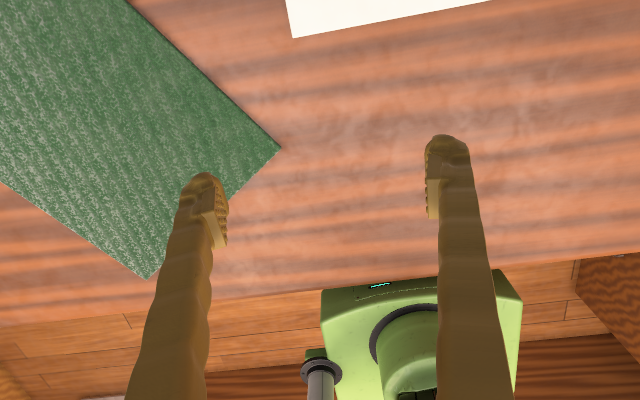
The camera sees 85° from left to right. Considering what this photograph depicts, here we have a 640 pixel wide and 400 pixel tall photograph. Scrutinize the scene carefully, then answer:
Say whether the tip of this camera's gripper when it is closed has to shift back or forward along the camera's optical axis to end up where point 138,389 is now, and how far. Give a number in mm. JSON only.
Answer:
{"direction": "back", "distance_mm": 103}

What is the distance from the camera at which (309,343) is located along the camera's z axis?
1874 mm

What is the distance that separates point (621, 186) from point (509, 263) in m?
0.21

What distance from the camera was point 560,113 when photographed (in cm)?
51.5

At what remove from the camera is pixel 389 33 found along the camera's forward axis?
1.552ft

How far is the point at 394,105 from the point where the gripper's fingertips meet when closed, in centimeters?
38.1

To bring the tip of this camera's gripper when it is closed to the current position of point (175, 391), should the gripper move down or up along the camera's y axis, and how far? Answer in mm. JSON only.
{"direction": "down", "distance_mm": 49}

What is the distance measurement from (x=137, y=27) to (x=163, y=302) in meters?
0.50

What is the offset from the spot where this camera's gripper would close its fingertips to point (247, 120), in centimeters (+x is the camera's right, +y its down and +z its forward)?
(-10.9, -10.7, 35.0)

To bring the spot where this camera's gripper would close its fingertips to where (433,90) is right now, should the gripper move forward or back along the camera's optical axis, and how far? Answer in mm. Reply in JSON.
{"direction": "forward", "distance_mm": 332}

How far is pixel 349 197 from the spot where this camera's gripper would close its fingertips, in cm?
41.5

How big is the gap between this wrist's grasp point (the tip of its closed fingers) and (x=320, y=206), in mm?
422

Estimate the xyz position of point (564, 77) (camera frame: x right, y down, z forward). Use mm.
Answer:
(342, -171, 492)

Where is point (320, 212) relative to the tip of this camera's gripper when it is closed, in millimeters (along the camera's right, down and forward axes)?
(0, 33, 427)

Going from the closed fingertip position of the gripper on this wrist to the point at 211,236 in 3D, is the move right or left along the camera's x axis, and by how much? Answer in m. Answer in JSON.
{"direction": "left", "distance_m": 0.045}

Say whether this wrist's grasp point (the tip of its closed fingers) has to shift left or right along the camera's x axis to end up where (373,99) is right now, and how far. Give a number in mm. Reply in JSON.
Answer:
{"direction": "right", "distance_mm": 77}

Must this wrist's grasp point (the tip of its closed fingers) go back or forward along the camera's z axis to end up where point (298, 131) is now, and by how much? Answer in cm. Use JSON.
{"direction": "forward", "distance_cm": 36.4}

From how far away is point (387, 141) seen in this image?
21.28 inches

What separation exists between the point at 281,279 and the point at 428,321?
0.28 metres

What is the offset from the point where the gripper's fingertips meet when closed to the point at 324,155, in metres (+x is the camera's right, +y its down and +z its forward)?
(0.006, -0.058, 0.380)
